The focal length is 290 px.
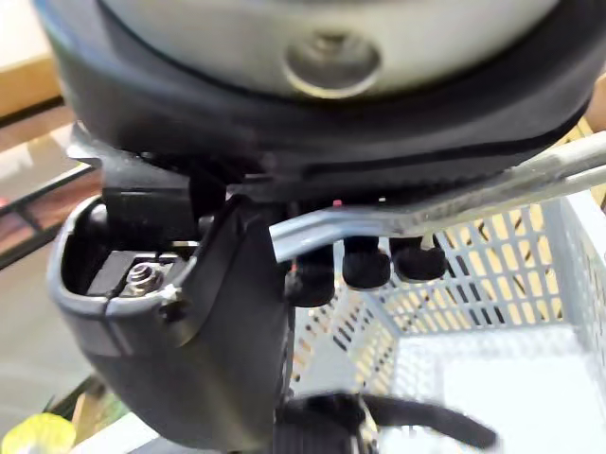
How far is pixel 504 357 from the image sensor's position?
29.4cm

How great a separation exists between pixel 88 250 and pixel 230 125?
0.043 meters

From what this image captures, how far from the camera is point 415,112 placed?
0.051m

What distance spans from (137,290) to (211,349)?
0.066ft

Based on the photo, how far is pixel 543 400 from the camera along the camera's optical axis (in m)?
0.262

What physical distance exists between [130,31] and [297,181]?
38mm

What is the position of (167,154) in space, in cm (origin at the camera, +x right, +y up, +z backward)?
(-2.9, 1.6, -6.0)

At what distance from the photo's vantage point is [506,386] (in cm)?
28.5

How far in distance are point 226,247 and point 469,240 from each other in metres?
0.273

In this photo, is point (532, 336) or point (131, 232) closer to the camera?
point (131, 232)

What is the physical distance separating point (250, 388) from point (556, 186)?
103mm

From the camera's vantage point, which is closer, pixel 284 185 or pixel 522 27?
pixel 522 27

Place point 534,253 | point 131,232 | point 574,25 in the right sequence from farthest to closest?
point 534,253 > point 131,232 > point 574,25

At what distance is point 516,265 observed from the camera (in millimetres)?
271

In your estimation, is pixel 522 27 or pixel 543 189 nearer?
pixel 522 27

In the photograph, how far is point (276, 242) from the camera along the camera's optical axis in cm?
9.4

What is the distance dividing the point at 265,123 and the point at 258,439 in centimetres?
9.1

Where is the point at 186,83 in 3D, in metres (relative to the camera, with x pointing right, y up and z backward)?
(-0.020, 0.024, -0.046)

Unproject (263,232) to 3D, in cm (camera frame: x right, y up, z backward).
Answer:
(-1.3, 0.0, -8.1)

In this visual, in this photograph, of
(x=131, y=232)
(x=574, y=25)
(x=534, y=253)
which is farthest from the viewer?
(x=534, y=253)

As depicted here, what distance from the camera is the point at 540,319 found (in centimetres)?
28.7

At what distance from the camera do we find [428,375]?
325 millimetres

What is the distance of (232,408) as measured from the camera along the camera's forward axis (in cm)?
7.5
